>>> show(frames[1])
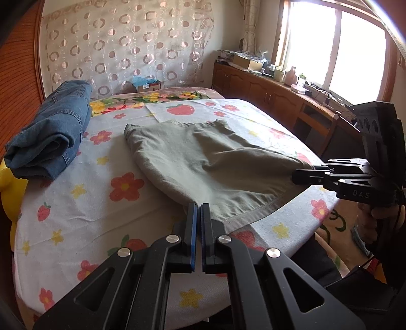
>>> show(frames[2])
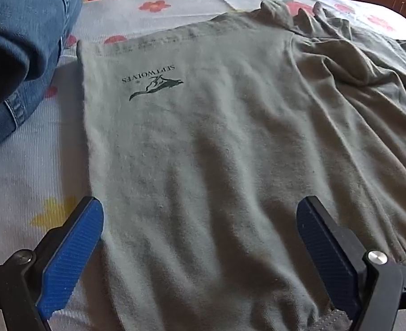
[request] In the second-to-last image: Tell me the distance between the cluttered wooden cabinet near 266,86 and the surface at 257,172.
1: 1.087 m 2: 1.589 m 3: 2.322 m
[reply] 2: 1.589 m
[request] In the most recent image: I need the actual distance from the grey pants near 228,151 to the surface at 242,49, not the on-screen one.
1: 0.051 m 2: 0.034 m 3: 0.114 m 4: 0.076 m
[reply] 3: 0.114 m
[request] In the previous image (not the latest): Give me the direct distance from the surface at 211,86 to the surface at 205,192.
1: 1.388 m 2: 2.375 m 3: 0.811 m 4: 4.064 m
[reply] 2: 2.375 m
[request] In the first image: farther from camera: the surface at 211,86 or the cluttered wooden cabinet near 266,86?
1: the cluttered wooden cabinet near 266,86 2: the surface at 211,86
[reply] 2: the surface at 211,86
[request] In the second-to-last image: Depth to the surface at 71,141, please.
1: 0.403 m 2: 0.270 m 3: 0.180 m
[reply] 3: 0.180 m
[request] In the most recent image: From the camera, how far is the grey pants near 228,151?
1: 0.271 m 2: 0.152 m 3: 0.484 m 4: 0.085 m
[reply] 2: 0.152 m
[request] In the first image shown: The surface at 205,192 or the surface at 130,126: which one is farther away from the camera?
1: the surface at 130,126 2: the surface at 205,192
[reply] 1: the surface at 130,126
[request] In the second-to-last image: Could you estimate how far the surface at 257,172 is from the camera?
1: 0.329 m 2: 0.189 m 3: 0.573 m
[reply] 2: 0.189 m
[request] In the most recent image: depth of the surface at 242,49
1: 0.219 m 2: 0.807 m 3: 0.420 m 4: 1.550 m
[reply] 1: 0.219 m
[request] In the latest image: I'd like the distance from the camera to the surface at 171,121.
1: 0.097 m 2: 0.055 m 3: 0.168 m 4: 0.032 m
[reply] 3: 0.168 m
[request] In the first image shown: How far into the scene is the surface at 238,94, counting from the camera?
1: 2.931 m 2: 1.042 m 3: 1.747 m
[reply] 3: 1.747 m
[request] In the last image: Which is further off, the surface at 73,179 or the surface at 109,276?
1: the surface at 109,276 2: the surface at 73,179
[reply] 2: the surface at 73,179
